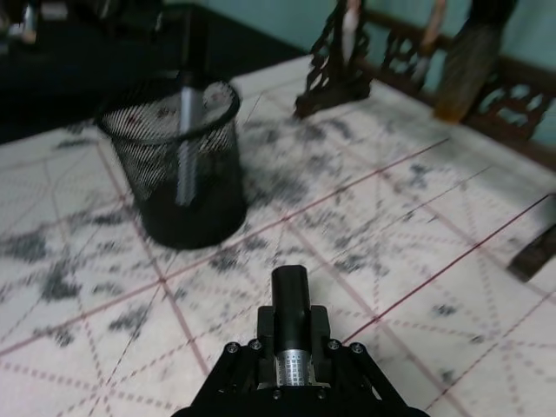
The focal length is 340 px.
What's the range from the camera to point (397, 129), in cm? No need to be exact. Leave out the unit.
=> 33
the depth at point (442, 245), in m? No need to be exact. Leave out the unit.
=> 0.24
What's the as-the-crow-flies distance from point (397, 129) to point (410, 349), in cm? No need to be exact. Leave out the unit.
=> 22
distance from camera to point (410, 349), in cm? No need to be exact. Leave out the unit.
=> 19
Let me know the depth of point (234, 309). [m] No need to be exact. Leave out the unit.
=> 0.21
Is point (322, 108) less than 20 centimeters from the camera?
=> nope
